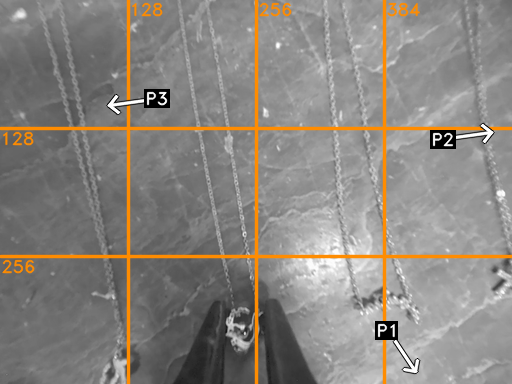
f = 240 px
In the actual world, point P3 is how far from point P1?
16.9 centimeters
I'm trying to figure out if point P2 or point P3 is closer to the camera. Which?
point P3
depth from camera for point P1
11.4 centimeters
